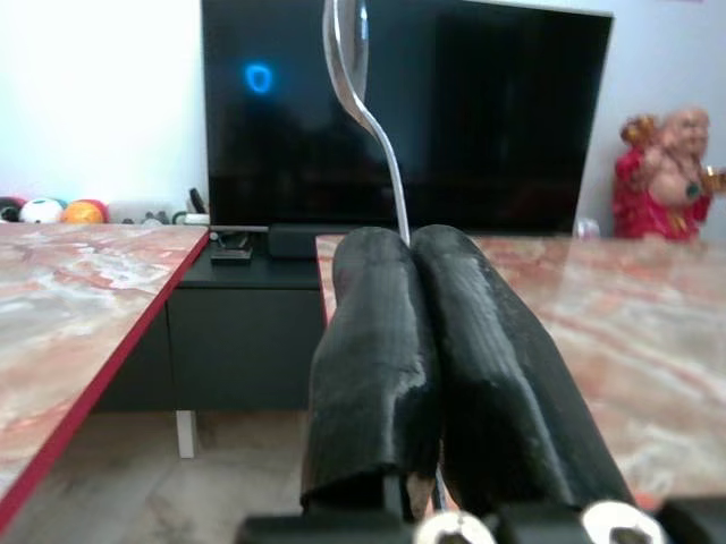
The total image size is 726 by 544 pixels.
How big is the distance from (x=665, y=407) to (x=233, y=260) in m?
0.985

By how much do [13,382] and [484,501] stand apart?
351 mm

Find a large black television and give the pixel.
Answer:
(453, 115)

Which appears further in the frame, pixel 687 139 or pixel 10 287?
pixel 687 139

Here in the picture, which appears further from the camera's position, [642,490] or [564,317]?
[564,317]

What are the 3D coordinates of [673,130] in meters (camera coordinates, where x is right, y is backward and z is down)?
(0.856, -1.232, -0.374)

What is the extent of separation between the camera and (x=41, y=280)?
491mm

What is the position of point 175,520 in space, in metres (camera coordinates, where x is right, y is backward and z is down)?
(-0.408, -0.994, 0.558)

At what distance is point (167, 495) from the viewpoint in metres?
1.066

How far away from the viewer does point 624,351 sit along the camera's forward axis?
40.7 cm

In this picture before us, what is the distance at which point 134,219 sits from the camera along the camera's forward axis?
1.334 m

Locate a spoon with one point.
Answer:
(360, 79)

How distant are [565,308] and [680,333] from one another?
0.109m

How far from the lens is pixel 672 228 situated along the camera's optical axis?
126.8 centimetres

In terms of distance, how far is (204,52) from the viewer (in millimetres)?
1122

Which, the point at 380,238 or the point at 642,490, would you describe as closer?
the point at 380,238

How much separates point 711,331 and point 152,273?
0.612 m

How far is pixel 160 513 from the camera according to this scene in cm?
100.9

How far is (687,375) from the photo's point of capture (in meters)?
0.374
